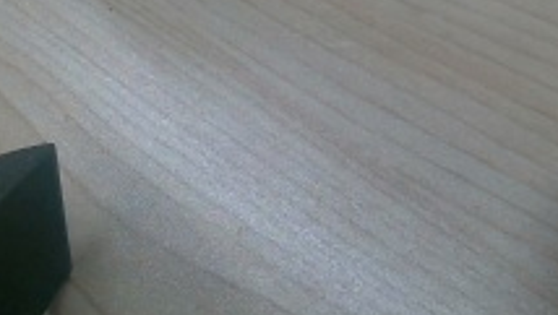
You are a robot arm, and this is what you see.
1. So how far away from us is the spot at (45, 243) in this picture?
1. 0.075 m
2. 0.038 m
1. 0.075 m
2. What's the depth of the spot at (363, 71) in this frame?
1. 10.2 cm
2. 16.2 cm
1. 10.2 cm
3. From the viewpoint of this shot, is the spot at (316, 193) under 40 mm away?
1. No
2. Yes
1. No
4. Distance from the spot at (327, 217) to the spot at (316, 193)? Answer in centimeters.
0.4 cm.
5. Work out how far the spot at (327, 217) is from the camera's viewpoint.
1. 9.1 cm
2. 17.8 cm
1. 9.1 cm
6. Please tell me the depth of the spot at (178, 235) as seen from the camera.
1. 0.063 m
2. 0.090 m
2. 0.090 m
